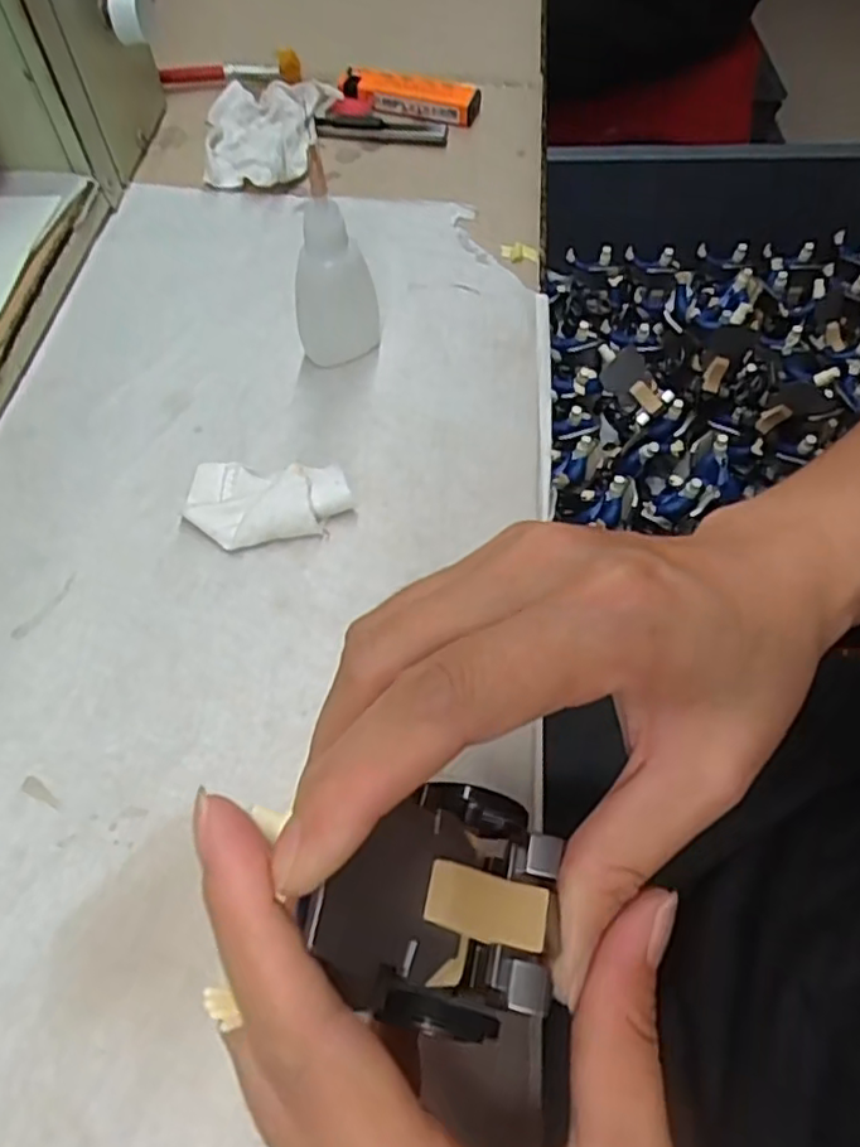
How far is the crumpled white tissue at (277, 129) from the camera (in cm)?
40.1
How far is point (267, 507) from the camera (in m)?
0.276
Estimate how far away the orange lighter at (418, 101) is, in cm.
42.6
